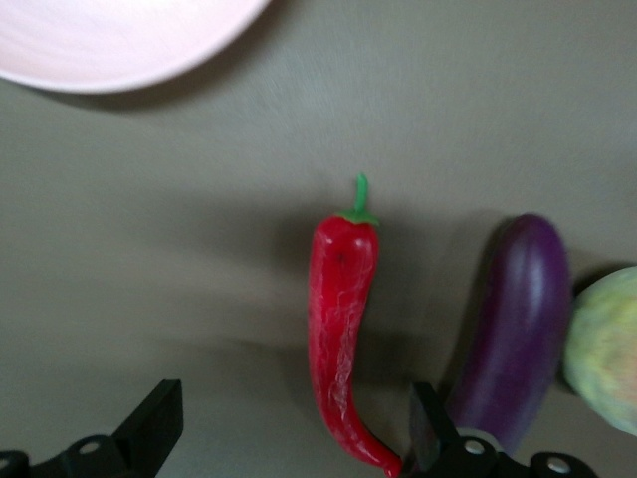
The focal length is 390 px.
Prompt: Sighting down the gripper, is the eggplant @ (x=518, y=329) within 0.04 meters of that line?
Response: no

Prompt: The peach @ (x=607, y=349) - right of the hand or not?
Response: yes

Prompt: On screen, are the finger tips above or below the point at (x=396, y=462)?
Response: above

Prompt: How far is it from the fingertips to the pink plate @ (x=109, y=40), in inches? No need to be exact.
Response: 7

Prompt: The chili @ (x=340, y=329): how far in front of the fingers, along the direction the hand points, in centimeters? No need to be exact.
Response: 2

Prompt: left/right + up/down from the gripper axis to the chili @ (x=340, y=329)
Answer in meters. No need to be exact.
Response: right 0.02, up 0.02

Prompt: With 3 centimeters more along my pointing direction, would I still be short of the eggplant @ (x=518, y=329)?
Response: no

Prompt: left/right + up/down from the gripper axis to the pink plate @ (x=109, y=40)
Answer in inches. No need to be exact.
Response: left 3, up 6

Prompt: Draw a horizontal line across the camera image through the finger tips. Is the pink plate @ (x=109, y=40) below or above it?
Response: above

